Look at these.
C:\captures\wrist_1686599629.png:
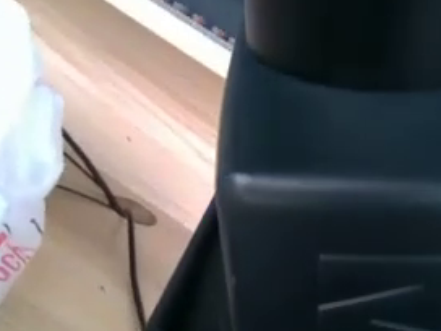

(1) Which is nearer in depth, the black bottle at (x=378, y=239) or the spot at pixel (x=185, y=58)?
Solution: black bottle at (x=378, y=239)
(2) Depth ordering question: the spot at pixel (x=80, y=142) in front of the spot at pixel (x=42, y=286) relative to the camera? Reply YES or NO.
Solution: NO.
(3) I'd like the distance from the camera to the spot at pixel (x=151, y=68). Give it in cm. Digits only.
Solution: 54.0
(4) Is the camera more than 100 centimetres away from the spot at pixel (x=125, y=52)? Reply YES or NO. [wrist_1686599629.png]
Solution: NO.
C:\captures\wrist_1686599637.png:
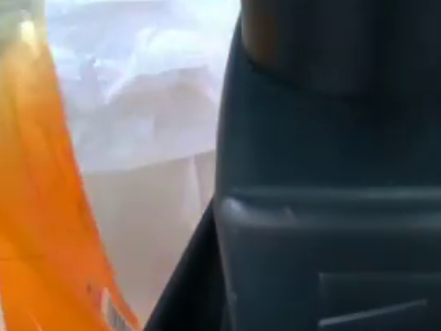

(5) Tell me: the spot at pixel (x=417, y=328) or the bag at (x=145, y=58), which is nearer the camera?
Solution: spot at pixel (x=417, y=328)
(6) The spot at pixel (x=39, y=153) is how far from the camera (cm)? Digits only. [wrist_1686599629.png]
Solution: 31.8
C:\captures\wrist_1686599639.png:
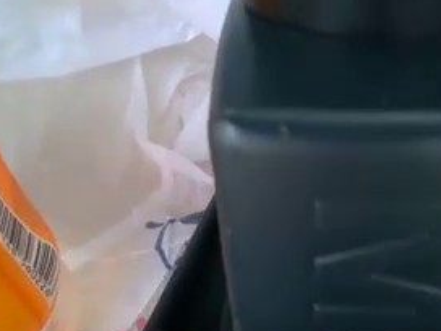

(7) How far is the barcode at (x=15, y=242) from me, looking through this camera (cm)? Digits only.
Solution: 14.0
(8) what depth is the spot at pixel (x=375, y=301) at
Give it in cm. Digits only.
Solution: 5.8
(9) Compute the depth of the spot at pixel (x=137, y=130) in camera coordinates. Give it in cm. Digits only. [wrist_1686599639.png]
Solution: 22.3
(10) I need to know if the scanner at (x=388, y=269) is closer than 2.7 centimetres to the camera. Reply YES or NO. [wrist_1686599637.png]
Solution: NO.
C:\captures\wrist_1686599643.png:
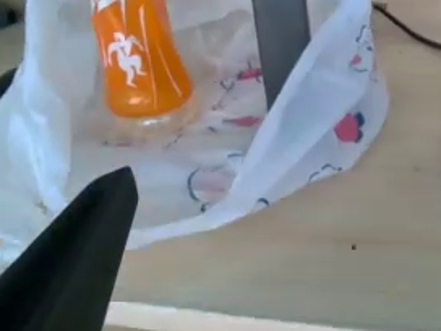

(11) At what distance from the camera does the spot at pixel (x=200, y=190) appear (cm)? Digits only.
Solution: 35.1
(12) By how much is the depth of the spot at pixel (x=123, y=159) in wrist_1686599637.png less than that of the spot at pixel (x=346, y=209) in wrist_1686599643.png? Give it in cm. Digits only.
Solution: 6.6
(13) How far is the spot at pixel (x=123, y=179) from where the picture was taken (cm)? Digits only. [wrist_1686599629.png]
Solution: 56.1
